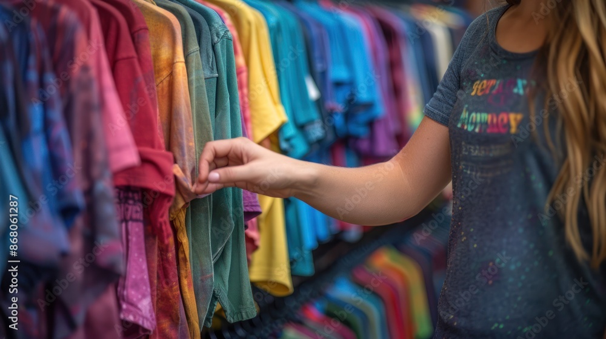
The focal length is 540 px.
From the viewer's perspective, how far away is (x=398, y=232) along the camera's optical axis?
2.48 meters

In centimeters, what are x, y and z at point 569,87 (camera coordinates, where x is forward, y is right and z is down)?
(73, 36, -11)

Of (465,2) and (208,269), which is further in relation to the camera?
(465,2)

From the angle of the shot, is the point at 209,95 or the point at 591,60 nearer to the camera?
the point at 591,60

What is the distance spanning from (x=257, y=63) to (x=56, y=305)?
2.54ft

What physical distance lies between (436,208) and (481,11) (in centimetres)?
159

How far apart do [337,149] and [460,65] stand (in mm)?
913

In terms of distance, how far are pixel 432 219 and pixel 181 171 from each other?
187 cm

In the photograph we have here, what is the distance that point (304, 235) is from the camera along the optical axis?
165 centimetres

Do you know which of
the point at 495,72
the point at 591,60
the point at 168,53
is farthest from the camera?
the point at 168,53

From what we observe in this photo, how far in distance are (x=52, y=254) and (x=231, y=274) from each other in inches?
19.2

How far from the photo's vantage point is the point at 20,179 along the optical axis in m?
0.77

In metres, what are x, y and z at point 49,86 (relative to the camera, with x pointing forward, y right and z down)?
(0.80, -0.37, -0.12)

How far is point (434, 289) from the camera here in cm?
221

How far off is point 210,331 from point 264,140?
1.90 ft

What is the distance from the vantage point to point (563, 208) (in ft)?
2.45

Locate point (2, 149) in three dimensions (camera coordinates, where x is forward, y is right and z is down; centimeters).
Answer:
(75, -42, -3)

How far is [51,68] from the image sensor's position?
2.64 ft

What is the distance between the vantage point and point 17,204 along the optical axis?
75cm

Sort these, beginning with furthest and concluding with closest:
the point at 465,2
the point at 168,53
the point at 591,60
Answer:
the point at 465,2
the point at 168,53
the point at 591,60

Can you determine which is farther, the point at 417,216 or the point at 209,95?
the point at 417,216

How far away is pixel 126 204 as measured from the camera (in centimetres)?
88

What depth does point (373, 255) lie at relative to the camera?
2293 mm
